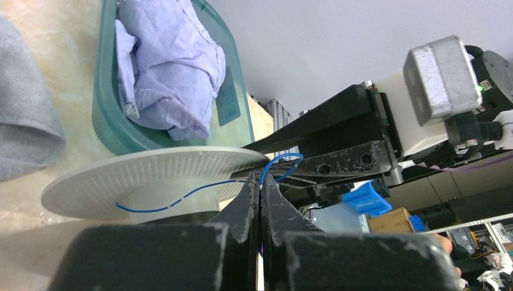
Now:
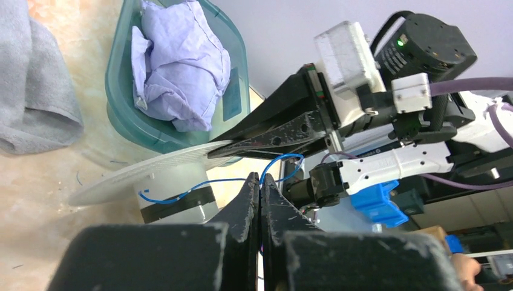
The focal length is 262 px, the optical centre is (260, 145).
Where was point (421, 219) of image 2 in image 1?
hidden
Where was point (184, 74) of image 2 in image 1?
[180, 75]
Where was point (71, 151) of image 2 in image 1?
[51, 172]
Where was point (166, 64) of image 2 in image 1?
[158, 64]
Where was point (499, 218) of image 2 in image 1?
[452, 196]
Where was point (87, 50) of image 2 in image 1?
[59, 48]
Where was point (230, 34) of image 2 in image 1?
[218, 28]
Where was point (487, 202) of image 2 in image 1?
[443, 183]
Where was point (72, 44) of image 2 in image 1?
[39, 41]
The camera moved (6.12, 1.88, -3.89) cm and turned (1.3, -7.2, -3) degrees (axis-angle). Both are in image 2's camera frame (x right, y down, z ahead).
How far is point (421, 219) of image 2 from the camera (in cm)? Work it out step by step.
Same point in image 1: hidden, so can't triangulate
Estimated depth ≈ 402.7 cm
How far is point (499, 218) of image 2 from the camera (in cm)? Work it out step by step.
Same point in image 1: (452, 196)
Lens distortion: small
With the camera's turn undone = (452, 196) rotated by (-1.3, 7.2, 3) degrees = (506, 220)
Disparity in x = 506 - 499 = 7 px, too small to triangulate
Estimated depth ≈ 355.5 cm
